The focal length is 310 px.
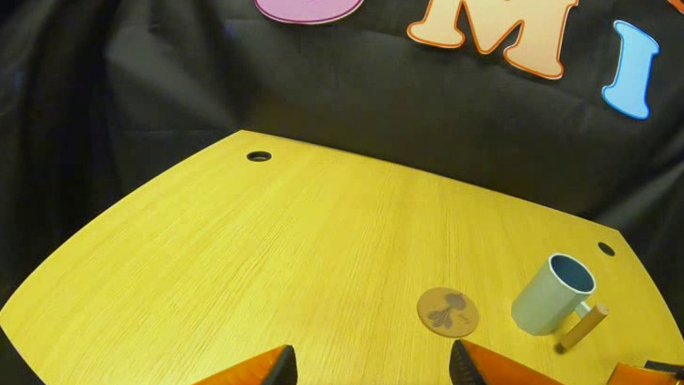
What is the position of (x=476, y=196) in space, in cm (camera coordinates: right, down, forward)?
(28.7, 0.4, 60.0)

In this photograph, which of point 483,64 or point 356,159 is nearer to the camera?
point 483,64

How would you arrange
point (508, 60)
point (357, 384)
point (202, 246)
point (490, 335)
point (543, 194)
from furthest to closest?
point (543, 194), point (508, 60), point (202, 246), point (490, 335), point (357, 384)

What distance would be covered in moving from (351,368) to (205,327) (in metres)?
0.164

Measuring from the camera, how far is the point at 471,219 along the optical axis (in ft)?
1.727

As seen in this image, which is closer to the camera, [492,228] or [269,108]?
[492,228]

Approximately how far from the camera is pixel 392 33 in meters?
0.505

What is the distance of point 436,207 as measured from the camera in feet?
1.811

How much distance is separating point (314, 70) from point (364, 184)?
0.297 meters

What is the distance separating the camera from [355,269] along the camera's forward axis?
0.387 metres

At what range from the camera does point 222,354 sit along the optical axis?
247mm

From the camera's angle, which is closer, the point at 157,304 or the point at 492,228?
the point at 157,304

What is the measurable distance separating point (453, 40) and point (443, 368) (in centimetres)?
60.1

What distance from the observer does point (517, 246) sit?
18.71 inches

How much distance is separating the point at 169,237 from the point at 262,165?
27.4 cm

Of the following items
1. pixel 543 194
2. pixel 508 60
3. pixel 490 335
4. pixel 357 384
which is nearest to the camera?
pixel 357 384

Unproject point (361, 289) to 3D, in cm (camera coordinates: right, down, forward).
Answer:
(2.3, 13.7, 35.7)

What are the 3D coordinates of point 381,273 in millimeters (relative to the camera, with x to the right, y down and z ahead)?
(52, 123, 388)

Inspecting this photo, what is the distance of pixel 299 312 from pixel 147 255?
0.762 ft

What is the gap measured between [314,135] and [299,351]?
1.732 feet

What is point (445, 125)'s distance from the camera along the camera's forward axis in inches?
22.76

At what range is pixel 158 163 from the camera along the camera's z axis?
0.730 metres

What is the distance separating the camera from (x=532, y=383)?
0.254 ft
